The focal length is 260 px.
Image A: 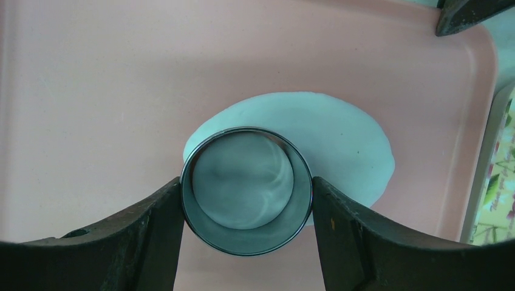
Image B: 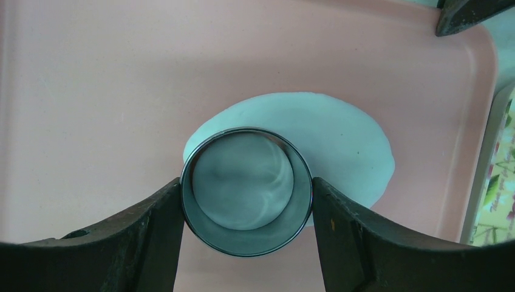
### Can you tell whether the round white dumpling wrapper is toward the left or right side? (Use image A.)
Right.

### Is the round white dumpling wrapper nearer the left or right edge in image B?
Right.

